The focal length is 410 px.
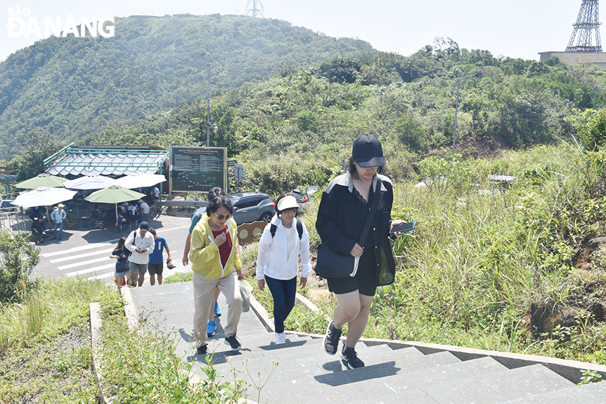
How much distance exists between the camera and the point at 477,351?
3244 millimetres

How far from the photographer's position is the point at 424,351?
12.1ft

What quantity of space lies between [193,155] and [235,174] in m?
2.26

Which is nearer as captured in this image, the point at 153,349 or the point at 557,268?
the point at 153,349

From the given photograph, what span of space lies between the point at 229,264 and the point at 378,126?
29.7m

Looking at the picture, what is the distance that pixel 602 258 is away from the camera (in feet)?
12.6

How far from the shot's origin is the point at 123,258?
802 cm

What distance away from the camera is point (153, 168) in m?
21.9

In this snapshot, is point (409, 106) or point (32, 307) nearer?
point (32, 307)

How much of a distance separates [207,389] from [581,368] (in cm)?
233

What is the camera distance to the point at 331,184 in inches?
135

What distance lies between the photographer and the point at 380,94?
44.2 m

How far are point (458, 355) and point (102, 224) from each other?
18.4 m

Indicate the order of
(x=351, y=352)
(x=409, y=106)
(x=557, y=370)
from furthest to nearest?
(x=409, y=106) → (x=351, y=352) → (x=557, y=370)

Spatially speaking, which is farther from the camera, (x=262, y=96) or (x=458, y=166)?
(x=262, y=96)

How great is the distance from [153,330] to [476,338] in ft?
11.3

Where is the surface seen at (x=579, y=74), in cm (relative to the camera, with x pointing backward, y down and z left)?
(-4834, -1504, -3259)

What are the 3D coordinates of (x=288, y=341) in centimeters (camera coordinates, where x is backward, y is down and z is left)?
(-451, 154, 16)

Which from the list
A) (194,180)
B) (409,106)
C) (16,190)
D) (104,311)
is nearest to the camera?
(104,311)

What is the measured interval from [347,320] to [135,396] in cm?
169

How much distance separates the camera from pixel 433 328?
4.40m

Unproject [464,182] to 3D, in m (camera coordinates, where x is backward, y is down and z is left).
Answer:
(-8.18, -0.40, -3.23)

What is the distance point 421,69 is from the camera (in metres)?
56.8
